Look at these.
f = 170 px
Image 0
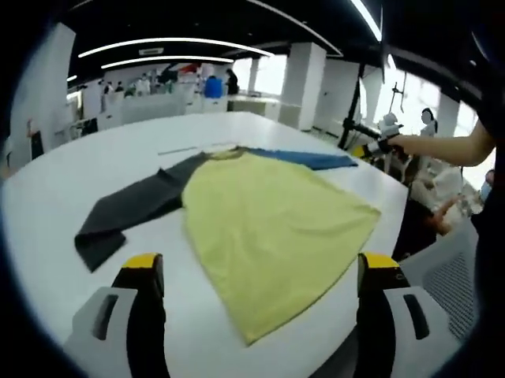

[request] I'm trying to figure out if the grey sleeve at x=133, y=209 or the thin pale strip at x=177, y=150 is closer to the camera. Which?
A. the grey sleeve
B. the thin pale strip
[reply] A.
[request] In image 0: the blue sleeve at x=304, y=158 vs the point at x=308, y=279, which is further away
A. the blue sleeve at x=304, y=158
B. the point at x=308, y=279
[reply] A.
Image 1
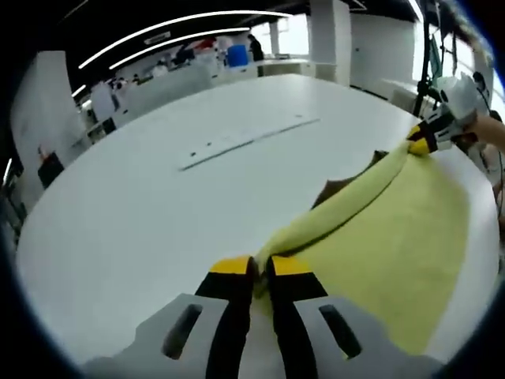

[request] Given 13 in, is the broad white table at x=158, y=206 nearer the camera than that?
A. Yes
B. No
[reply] A.
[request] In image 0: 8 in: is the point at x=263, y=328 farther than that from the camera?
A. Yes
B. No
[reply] B.
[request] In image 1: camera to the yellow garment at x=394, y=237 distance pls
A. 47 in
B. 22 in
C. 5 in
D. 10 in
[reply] C.
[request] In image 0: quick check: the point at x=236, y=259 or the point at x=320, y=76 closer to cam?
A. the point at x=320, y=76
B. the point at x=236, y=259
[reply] B.
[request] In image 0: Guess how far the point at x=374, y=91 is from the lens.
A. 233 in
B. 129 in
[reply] B.
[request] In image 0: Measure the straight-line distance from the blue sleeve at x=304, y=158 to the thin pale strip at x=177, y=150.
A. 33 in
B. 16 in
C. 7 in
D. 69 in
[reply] B.
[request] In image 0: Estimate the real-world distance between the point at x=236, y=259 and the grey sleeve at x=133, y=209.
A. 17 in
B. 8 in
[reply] B.
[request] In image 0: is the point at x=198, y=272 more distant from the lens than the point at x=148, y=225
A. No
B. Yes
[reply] A.
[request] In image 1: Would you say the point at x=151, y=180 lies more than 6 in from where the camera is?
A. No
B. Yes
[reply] B.
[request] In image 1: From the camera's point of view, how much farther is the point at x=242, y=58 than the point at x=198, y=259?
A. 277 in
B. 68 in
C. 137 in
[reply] B.
